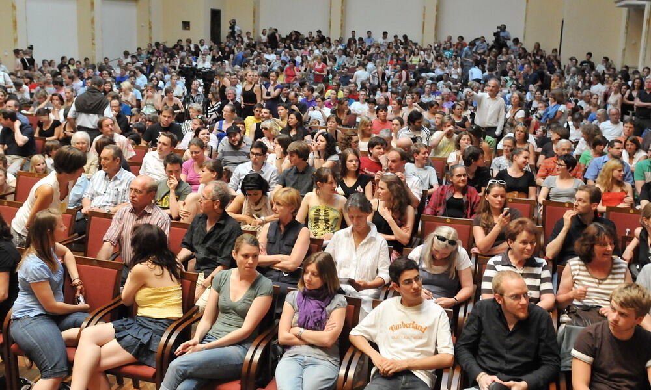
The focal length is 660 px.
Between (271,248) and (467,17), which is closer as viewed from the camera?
(271,248)

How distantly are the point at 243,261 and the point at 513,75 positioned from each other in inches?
509

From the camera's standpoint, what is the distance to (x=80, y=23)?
17344 millimetres

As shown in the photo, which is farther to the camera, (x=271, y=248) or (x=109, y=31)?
(x=109, y=31)

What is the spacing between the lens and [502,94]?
41.7 ft

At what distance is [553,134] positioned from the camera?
6594 mm

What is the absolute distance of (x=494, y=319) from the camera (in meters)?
3.15

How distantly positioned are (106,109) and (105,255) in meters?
4.14

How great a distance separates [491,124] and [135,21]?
48.6ft

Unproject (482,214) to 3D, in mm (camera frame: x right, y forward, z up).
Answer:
(1039, 4414, -132)

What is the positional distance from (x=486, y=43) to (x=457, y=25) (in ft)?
6.73

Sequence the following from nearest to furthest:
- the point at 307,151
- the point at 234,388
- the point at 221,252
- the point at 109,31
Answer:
the point at 234,388
the point at 221,252
the point at 307,151
the point at 109,31

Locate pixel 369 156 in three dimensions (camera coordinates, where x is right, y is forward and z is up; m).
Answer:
(0.40, 6.03, 0.35)

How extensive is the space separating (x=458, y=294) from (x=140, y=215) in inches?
80.5

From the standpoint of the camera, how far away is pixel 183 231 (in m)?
4.35

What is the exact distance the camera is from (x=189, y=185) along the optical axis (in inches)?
203

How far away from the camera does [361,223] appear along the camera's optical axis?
394 cm

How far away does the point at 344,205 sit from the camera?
4.26 metres

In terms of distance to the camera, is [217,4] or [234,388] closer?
[234,388]

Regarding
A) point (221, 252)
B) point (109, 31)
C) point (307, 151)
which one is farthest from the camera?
point (109, 31)

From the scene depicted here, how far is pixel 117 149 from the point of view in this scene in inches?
203

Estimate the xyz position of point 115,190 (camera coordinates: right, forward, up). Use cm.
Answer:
(-162, 512, 3)

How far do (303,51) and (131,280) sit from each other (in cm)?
1654
